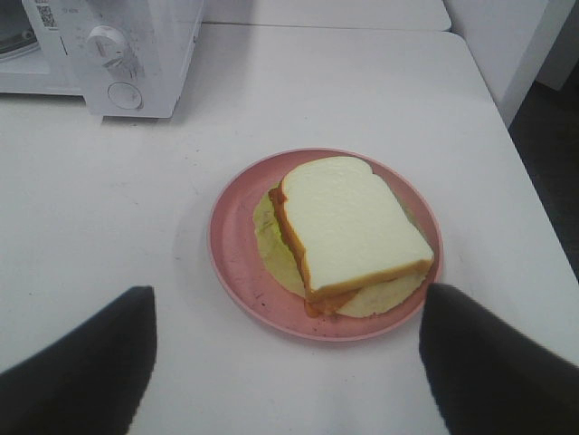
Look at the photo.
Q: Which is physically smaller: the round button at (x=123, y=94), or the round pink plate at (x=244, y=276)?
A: The round button
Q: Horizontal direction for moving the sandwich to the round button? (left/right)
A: Left
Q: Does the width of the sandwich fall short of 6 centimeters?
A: No
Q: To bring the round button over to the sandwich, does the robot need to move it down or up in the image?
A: Down
